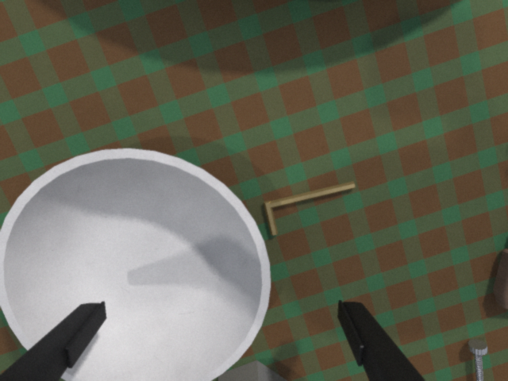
Input: For the bolt, what's the left/right correction for the gripper in centimetres? Digits only. Positive means right.
Output: 11.0
Input: Test item: indicate whether the hex key is located left or right of the gripper.
Output: right
Input: On which side, left or right, of the fingers is the bowl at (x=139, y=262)?
Output: left
Input: In the direction the gripper is pointing, how far off is the bowl in centimetres? Digits only.
Output: 2.1
